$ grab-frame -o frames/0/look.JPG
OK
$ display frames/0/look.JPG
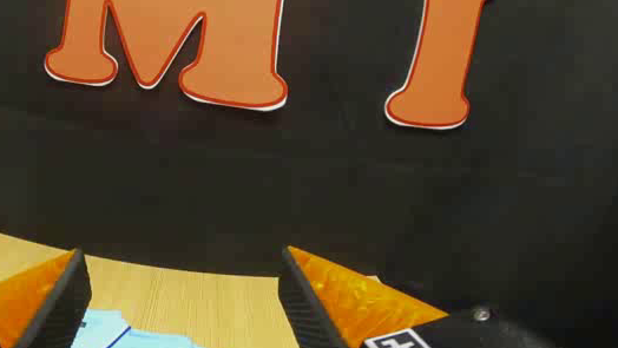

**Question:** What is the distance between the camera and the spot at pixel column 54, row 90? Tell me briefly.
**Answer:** 44.4 centimetres, roughly.

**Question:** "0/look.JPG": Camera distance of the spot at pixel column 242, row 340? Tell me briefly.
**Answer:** Roughly 50.1 centimetres from the viewpoint.

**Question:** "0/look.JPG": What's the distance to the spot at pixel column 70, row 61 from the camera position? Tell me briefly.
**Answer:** Looks like 42.9 centimetres.

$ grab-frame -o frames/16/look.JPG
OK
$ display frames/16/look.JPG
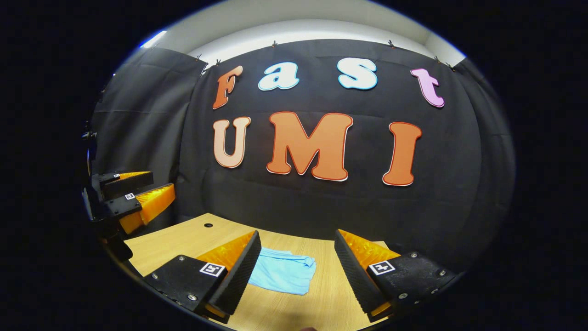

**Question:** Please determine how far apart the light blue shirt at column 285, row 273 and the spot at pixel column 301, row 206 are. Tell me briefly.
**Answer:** Around 34.8 centimetres, point to point.

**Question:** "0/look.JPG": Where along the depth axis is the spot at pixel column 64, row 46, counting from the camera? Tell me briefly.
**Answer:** Maybe 41.9 centimetres.

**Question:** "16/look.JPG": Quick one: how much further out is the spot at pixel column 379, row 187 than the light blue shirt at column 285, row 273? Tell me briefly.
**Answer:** Roughly 17.3 centimetres farther from the camera.

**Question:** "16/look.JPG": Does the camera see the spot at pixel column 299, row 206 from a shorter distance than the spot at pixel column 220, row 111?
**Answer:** yes

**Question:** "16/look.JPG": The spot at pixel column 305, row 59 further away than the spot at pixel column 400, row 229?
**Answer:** yes

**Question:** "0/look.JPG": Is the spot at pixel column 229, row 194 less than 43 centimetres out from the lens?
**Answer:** no

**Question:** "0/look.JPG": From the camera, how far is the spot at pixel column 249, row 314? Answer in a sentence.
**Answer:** It's roughly 56.6 centimetres from the lens.

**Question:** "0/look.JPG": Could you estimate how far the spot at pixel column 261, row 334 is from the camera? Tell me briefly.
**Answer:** Approximately 52.3 centimetres.

